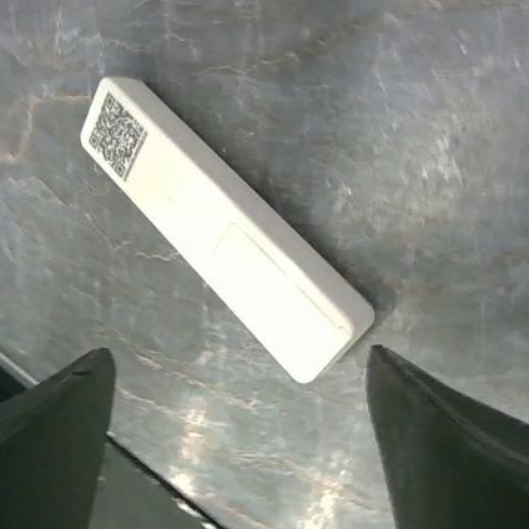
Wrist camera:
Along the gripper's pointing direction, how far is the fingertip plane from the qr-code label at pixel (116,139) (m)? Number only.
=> 0.113
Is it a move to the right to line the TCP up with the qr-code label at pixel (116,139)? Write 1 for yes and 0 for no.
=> 0
